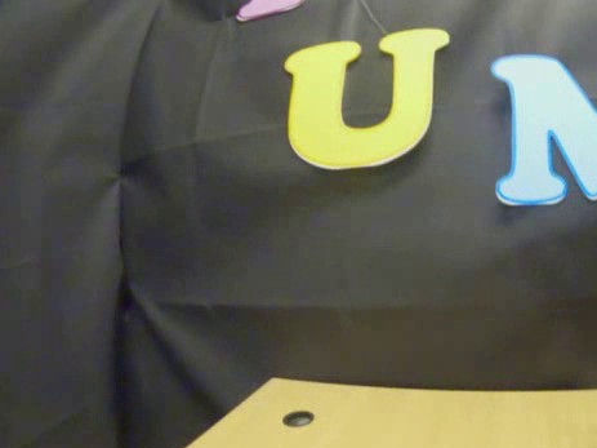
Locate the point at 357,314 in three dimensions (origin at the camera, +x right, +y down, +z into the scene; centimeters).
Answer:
(12.0, 21.1, 83.3)

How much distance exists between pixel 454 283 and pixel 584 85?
0.548 m

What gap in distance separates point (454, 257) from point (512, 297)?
14.4 cm

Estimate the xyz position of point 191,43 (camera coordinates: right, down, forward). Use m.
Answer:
(-0.391, -0.604, 1.124)

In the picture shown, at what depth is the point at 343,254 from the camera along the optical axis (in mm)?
850

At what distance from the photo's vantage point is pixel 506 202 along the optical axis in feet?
2.318

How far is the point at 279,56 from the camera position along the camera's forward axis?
978mm

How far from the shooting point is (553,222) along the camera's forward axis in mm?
656

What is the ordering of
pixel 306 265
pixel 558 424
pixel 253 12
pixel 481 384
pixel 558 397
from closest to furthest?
1. pixel 558 424
2. pixel 558 397
3. pixel 481 384
4. pixel 306 265
5. pixel 253 12

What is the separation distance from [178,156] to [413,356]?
81.8 cm

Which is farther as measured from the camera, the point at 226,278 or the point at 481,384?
the point at 226,278

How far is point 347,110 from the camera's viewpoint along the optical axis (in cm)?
87.8

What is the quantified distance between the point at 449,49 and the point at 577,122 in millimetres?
330

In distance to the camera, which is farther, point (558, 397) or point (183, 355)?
point (183, 355)

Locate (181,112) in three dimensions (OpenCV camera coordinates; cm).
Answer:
(-35.5, -34.4, 109.3)

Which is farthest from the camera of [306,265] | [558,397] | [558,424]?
[306,265]

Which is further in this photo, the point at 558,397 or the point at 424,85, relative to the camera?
the point at 424,85

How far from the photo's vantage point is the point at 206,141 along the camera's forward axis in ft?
3.409

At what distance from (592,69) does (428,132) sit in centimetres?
38.8

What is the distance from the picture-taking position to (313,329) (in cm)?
88.2

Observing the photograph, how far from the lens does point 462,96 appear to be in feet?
2.518

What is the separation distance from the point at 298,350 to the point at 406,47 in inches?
31.36

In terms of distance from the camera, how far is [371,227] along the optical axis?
825 mm
